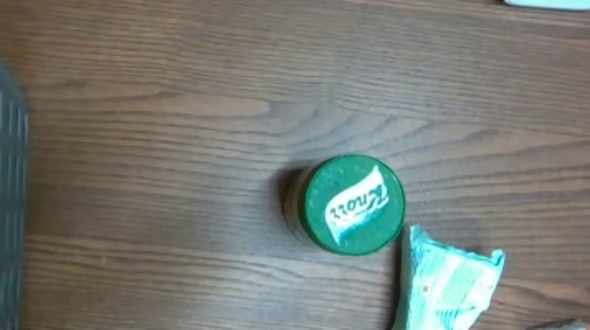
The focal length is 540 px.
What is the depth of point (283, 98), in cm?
42.8
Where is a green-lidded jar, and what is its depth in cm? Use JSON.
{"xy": [344, 200], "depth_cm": 33.6}
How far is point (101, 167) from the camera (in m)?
0.421
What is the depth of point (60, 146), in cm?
42.1
